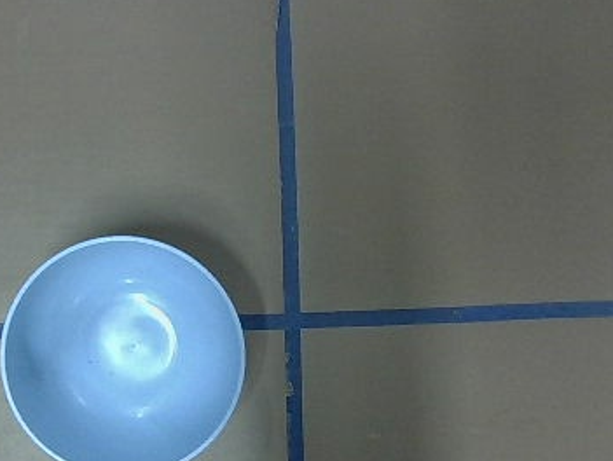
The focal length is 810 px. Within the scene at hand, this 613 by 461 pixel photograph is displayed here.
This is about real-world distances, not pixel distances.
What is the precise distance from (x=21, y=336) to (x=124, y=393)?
0.076 m

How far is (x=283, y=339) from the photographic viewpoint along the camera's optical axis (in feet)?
1.658

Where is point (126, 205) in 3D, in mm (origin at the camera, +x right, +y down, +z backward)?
(-112, -16, -498)

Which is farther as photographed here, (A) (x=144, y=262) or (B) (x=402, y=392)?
(B) (x=402, y=392)

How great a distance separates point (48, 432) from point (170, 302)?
10.5 centimetres

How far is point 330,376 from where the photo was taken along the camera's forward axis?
50.7 centimetres

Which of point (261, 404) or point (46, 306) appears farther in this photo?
point (261, 404)

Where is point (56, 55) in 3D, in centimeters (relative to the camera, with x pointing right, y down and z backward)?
(-15.4, -10.8, -49.4)

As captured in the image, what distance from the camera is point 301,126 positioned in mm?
509

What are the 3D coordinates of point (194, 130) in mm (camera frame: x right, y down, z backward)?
(-69, -62, -502)

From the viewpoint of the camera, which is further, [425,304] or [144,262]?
[425,304]

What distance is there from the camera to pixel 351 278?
1.672 feet

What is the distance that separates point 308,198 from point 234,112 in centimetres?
7.0

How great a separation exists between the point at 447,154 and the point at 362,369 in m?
0.144

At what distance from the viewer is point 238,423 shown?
50.2 cm

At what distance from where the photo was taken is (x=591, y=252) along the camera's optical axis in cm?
52.4

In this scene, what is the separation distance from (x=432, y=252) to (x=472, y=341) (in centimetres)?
6.1

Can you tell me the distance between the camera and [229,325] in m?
0.464

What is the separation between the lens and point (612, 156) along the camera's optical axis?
1.731 ft

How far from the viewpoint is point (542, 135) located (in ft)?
1.719

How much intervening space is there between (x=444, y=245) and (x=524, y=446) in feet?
0.445
